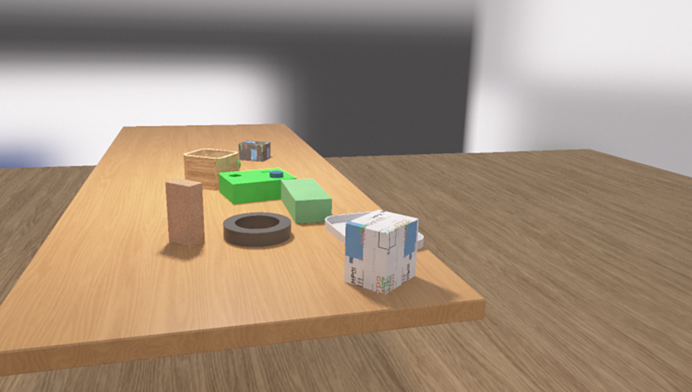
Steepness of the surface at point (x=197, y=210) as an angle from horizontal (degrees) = 90
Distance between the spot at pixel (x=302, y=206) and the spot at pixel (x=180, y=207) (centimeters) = 22
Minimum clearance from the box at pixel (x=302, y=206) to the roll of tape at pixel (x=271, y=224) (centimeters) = 3
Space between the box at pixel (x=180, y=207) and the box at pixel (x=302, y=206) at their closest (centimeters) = 18
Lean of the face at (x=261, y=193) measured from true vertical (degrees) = 0
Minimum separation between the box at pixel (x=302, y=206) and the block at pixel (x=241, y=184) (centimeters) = 1
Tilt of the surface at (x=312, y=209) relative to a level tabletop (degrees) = 90
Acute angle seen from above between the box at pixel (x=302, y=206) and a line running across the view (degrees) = 74
